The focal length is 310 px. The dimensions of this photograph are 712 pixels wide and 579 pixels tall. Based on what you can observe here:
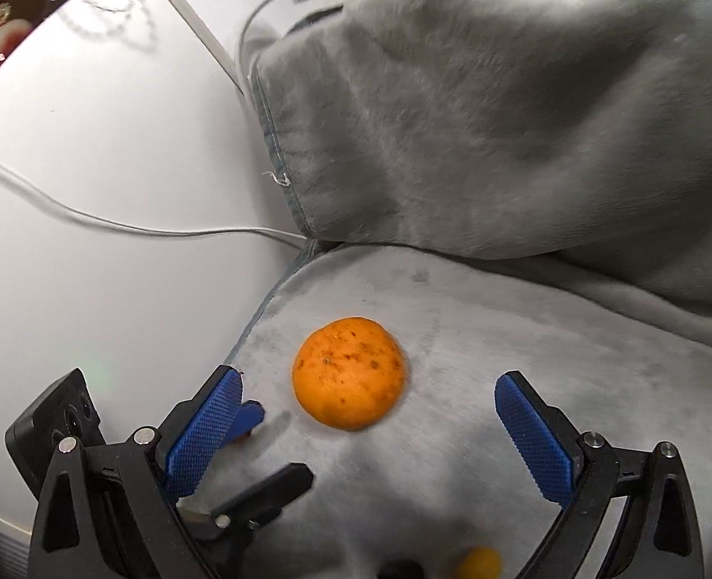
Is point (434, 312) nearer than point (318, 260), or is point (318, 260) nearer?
point (434, 312)

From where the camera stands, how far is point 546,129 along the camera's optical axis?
103 mm

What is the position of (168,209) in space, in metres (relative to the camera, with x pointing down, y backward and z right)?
(-0.068, -0.232, -0.164)

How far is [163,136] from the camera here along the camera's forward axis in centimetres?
20.6

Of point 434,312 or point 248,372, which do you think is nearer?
point 434,312

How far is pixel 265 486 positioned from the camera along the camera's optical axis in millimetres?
115

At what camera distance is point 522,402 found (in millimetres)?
86

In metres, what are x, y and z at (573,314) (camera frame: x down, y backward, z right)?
(0.017, -0.165, 0.139)

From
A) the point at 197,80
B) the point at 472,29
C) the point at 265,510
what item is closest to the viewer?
the point at 472,29

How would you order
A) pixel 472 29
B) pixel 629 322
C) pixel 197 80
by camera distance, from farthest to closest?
pixel 197 80 > pixel 629 322 > pixel 472 29

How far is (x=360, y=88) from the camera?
0.526 feet

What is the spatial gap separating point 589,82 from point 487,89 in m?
0.046

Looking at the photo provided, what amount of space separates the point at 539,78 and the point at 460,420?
0.593 feet

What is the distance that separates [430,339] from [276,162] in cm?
18.0

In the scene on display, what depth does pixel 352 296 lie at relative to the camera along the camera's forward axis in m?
0.267

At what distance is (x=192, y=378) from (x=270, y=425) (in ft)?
0.382

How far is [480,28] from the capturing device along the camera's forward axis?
0.079 metres

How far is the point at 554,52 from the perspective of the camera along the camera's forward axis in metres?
0.069

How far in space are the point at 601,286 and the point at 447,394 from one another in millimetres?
125

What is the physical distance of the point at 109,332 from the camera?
0.213m

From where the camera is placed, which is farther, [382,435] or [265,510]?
[382,435]

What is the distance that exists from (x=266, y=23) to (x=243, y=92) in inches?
3.14

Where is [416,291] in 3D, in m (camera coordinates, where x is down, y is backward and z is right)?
(0.001, -0.238, 0.046)
